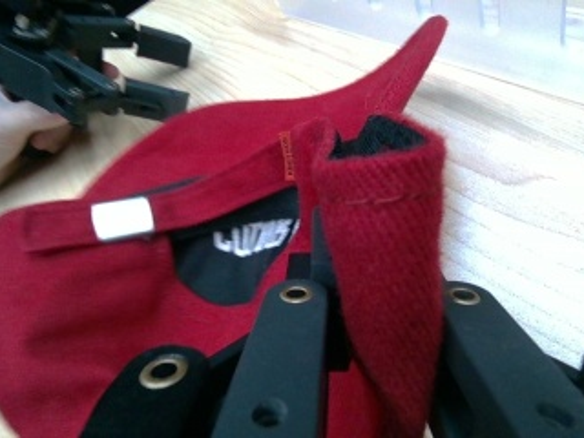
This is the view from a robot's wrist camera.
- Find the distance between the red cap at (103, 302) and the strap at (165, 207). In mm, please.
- Straight line: 53 millimeters.
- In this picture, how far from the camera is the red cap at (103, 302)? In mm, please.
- Looks like 195 millimeters.
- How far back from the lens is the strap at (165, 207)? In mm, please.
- Maybe 206 millimeters.
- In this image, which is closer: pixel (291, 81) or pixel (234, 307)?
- Going with pixel (234, 307).
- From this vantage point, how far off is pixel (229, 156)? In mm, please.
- That's 236 millimeters.
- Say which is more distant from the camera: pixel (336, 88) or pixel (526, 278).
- Pixel (336, 88) is more distant.
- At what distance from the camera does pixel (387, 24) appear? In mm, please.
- That's 244 millimeters.
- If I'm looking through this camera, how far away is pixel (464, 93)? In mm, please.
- I'd say 204 millimeters.
